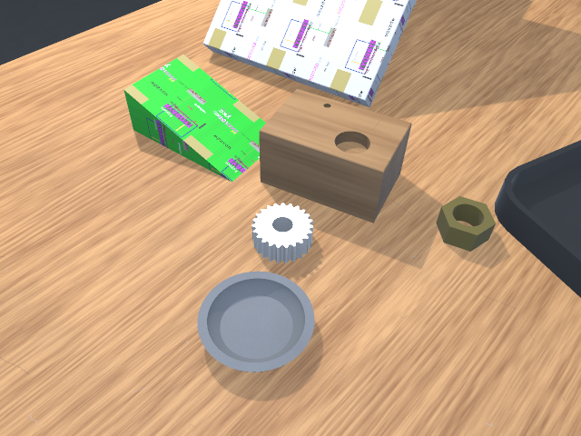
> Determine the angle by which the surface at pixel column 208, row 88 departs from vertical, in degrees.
70
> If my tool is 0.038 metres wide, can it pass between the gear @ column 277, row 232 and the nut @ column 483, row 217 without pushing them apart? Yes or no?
Yes
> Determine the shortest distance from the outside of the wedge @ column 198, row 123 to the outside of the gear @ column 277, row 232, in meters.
0.039
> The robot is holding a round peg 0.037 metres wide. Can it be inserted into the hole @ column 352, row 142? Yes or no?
No
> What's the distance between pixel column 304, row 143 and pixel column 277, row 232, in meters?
0.050
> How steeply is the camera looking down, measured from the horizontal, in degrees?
47
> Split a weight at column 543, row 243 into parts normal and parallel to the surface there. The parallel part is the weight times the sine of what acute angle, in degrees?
90
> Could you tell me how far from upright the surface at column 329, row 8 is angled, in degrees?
47
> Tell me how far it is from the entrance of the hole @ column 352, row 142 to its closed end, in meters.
0.007
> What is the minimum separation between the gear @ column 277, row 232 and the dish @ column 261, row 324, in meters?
0.014
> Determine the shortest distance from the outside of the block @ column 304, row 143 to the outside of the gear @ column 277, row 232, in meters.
0.019
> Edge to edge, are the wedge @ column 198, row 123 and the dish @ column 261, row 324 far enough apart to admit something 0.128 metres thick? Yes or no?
No
